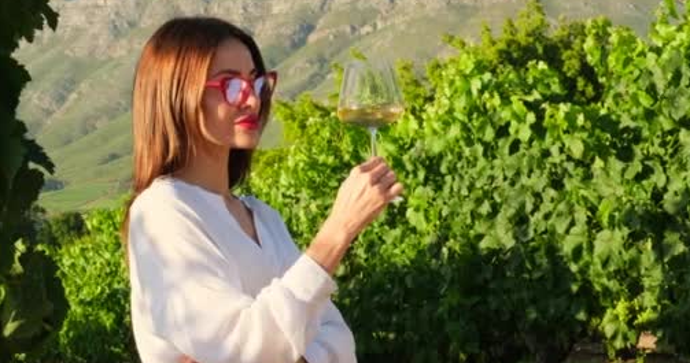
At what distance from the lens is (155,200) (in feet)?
8.69

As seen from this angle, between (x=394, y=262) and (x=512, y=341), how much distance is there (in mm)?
1422

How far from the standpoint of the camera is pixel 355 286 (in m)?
14.3

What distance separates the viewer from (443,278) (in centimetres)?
1270

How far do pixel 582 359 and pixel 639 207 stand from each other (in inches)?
837

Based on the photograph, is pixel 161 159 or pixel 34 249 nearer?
pixel 161 159

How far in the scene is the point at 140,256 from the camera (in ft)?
8.57

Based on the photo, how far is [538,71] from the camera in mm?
12101

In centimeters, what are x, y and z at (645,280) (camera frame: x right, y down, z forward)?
(226, 74, 1003)

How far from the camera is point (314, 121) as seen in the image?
1777cm

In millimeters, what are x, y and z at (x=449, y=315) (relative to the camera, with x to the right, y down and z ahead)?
(967, 1247, 12390)

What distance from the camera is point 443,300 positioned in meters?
12.4

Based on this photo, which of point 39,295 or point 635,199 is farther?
point 635,199

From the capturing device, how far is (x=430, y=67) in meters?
42.8

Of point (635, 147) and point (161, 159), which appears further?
point (635, 147)

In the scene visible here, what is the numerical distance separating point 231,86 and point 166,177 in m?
0.23

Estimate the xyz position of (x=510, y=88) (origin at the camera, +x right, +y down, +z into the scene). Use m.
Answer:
(1.48, -0.83, 11.95)

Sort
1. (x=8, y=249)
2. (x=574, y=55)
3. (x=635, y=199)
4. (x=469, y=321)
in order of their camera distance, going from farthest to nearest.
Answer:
(x=574, y=55) → (x=469, y=321) → (x=635, y=199) → (x=8, y=249)

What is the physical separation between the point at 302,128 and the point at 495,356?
83.6 feet

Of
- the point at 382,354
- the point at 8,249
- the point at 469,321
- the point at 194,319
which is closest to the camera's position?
the point at 194,319

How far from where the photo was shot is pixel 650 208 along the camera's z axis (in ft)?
32.5

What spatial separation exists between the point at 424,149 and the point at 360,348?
2.58m

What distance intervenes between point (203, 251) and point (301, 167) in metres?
12.9
